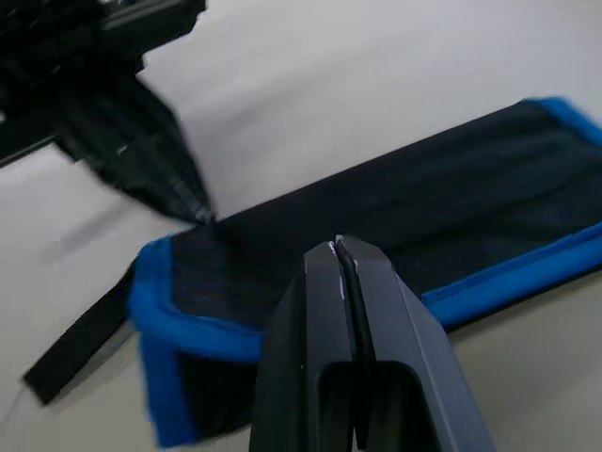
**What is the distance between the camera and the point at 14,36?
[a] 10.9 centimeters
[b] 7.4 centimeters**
a

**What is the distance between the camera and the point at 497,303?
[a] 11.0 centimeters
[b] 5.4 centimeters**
a

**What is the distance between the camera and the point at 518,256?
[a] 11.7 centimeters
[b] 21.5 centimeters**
a

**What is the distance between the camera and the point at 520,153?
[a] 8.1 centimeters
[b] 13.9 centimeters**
b

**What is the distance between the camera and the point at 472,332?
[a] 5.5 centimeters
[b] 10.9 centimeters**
b

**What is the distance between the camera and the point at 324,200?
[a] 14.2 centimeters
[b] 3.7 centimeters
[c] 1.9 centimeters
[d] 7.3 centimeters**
a

